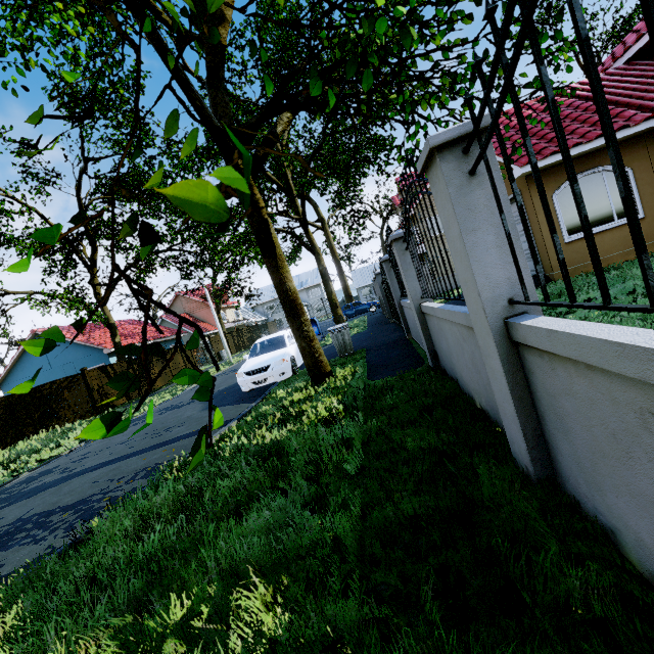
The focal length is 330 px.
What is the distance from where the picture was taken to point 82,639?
2270 mm

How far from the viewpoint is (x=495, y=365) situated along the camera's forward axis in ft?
7.84

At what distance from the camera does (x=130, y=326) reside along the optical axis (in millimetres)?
31609

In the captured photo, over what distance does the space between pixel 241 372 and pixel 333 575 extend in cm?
802

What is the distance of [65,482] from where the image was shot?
6.74 metres

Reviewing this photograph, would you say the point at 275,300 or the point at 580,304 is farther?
the point at 275,300

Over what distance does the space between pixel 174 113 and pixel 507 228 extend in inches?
72.6

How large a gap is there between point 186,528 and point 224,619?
3.68 feet

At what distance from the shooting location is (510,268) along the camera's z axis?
2.19 metres

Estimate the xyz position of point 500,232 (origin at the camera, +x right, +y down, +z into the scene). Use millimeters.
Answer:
(1154, -630, 2178)

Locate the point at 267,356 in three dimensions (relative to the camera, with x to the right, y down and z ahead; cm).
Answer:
(-183, 89, 1003)

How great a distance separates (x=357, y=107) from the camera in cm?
491

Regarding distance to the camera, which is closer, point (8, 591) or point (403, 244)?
point (8, 591)

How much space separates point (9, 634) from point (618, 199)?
13.3 m

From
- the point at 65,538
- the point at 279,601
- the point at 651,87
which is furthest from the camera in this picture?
the point at 651,87

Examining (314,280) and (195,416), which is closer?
(195,416)

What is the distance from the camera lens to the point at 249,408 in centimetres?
785

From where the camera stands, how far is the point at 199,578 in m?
2.38

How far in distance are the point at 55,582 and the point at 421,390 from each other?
179 inches

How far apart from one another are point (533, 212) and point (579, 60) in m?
22.2

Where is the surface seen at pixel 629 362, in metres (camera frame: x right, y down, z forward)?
(1.10, 0.13, 1.19)

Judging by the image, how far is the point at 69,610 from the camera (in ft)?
8.20

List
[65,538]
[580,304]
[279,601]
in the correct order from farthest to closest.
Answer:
[65,538] → [279,601] → [580,304]
